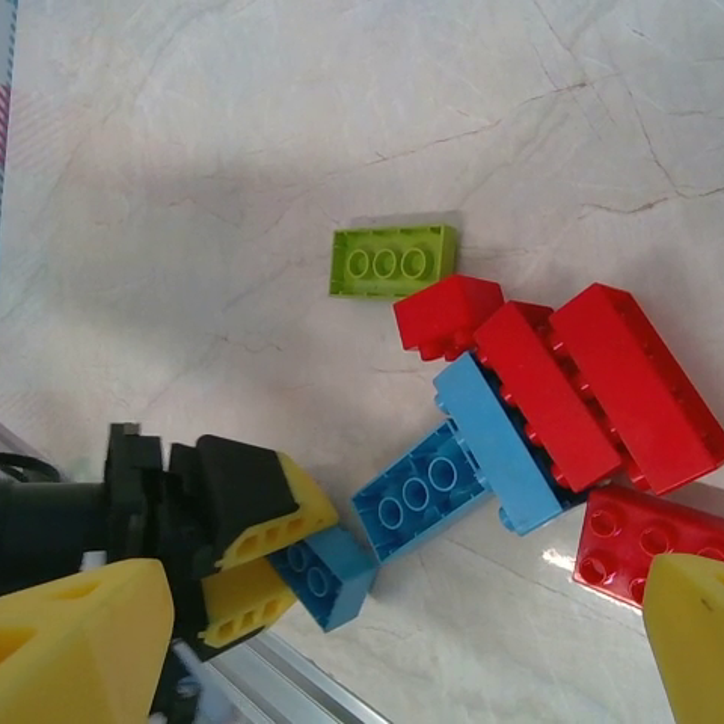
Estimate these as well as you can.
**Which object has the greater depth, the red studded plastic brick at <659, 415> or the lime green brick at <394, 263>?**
the lime green brick

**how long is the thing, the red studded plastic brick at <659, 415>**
2.4in

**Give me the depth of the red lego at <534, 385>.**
7.6in

